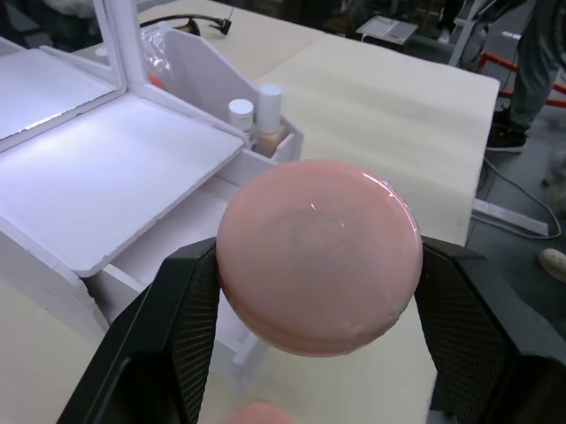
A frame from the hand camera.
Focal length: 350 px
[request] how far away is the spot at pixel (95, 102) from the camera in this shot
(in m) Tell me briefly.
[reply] Looking through the camera, the spot at pixel (95, 102) is about 0.283 metres away.
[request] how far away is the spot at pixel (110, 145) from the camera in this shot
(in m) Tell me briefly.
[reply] Looking through the camera, the spot at pixel (110, 145) is about 0.268 metres away.
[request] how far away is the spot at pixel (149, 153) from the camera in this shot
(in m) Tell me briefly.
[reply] Looking through the camera, the spot at pixel (149, 153) is about 0.264 metres away.
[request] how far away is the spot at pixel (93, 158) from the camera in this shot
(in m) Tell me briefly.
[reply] Looking through the camera, the spot at pixel (93, 158) is about 0.256 metres away.
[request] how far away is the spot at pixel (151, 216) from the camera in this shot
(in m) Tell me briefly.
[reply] Looking through the camera, the spot at pixel (151, 216) is about 0.218 metres away.
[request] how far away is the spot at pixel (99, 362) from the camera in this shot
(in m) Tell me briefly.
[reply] Looking through the camera, the spot at pixel (99, 362) is about 0.060 metres away.
